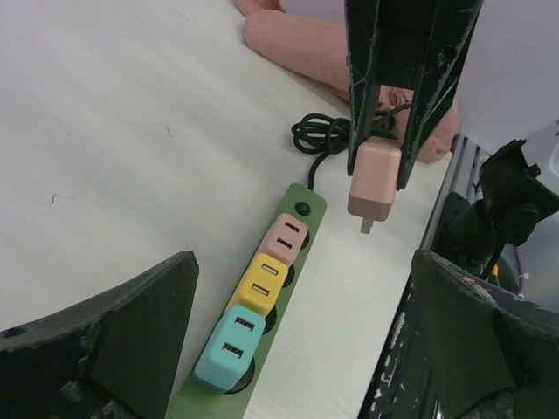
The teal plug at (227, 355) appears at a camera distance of 215 millimetres.
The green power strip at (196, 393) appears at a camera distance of 239 millimetres.
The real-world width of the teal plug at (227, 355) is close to 28 millimetres.
